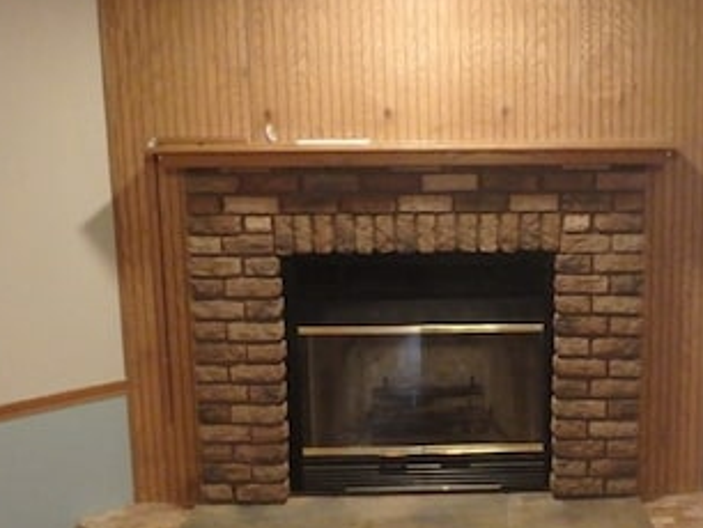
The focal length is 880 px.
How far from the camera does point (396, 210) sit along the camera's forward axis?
10.0ft

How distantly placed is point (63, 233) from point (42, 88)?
49cm

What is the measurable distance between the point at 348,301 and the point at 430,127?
27.3 inches

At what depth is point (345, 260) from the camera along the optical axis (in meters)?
3.18

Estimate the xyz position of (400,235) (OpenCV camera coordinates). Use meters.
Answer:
(0.18, -0.10, 3.07)

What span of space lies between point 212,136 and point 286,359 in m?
0.83

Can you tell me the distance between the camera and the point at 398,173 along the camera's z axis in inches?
120

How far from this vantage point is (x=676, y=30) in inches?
117

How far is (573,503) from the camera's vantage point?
3.03m

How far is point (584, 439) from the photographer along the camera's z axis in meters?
3.06

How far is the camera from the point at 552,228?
3000 millimetres

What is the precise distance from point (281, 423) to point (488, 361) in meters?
0.78

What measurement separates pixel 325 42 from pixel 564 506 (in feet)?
6.07

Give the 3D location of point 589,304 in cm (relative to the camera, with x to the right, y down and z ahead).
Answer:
(84, 14, 302)

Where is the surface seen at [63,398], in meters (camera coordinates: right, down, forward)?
(-1.00, 0.48, 3.29)

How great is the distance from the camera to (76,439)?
3.32 metres

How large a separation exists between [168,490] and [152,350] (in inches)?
21.1

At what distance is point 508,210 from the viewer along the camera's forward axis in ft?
9.88
